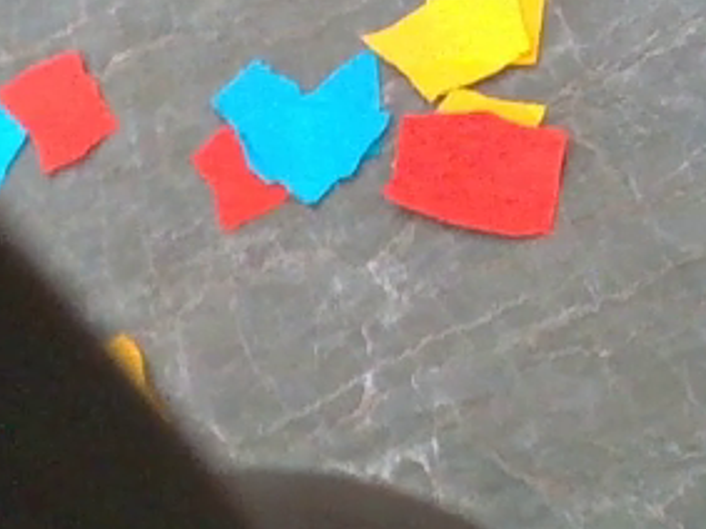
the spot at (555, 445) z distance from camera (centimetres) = 29.9
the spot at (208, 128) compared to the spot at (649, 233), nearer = spot at (649, 233)
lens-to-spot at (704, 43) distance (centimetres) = 36.6
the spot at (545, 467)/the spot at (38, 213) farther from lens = spot at (38, 213)
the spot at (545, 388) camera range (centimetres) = 31.0
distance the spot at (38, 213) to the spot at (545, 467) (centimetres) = 23.7
